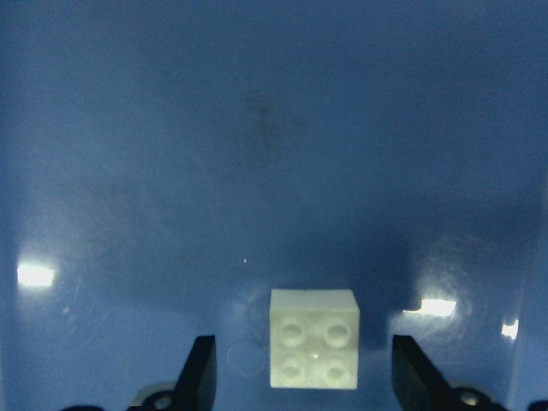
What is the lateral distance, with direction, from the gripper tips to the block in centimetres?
Right: 0.2 cm.
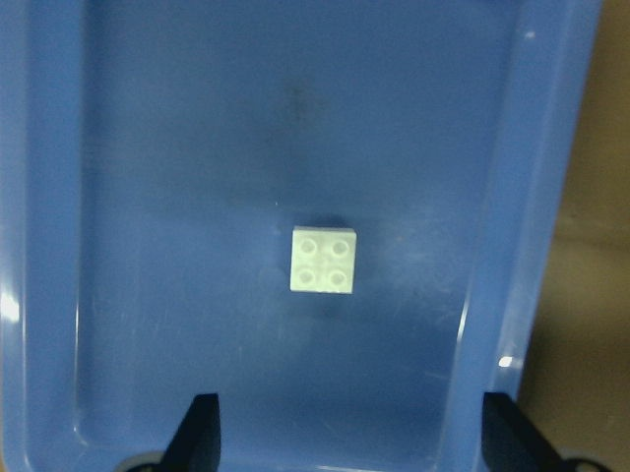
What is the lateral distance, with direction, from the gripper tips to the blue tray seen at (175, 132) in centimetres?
Left: 9.0 cm.
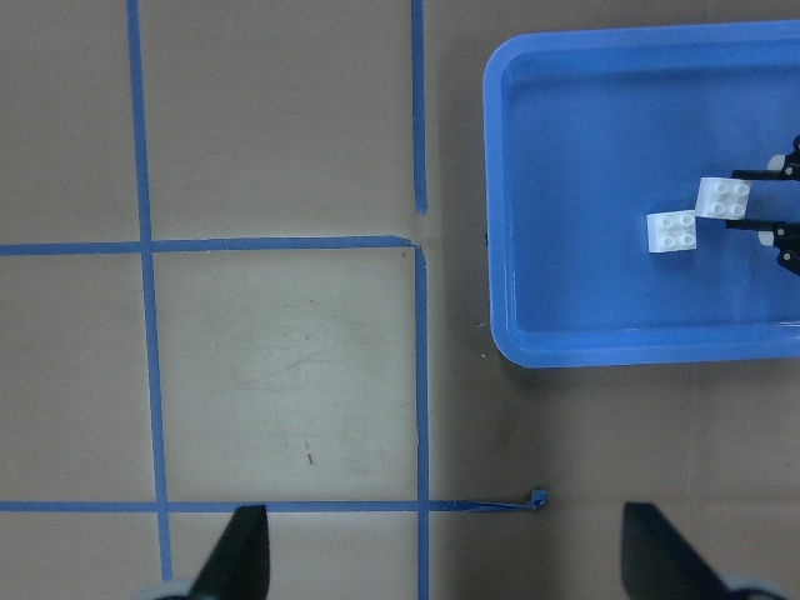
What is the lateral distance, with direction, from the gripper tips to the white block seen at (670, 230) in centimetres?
Right: 20.3 cm.
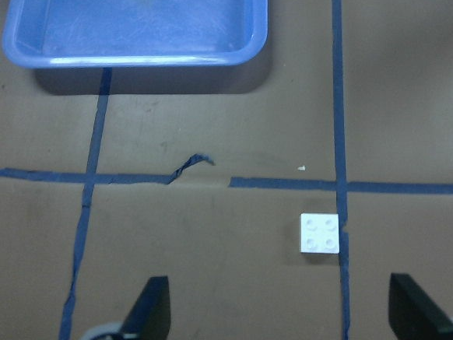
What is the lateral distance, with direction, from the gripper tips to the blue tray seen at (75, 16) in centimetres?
Left: 20.5 cm.
